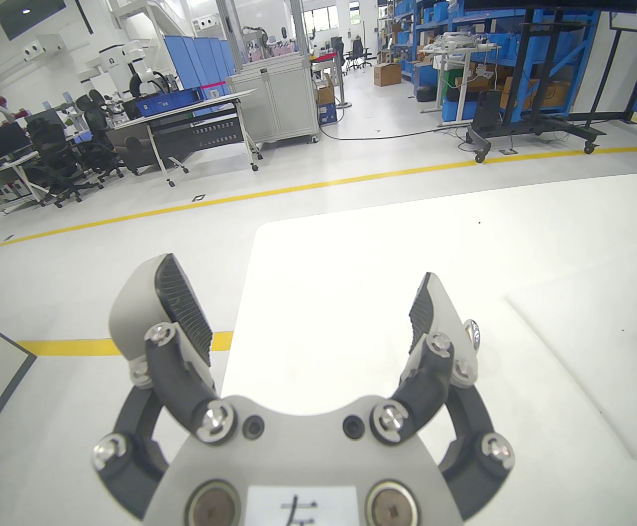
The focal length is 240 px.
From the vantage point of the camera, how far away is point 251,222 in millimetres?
1913

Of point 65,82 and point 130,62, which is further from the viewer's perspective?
point 65,82

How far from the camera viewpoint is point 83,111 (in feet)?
9.97

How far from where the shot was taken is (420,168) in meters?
2.07

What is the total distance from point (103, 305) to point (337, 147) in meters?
2.66

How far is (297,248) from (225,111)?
2825mm

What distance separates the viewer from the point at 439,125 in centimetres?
267.5

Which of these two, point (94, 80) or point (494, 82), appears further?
point (94, 80)

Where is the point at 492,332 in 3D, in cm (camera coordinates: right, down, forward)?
(21.8, 8.4, 27.5)

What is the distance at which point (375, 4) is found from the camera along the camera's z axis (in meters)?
5.44

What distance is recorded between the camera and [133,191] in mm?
2962

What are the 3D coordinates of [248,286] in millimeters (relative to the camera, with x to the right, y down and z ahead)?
(-101, 39, 392)

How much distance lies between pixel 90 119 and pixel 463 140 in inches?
187.47

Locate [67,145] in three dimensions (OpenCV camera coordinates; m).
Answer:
(-3.459, -1.676, 3.131)

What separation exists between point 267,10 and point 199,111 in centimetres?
150.7

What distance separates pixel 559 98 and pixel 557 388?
11.494 feet

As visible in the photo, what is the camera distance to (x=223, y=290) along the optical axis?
1434 millimetres

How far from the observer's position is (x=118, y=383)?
1111mm

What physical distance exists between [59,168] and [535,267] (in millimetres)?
5010

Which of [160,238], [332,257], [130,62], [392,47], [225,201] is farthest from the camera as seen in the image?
[392,47]

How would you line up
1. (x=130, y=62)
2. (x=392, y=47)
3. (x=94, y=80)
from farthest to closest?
(x=392, y=47) > (x=94, y=80) > (x=130, y=62)

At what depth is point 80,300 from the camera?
5.256ft

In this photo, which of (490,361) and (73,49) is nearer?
(490,361)
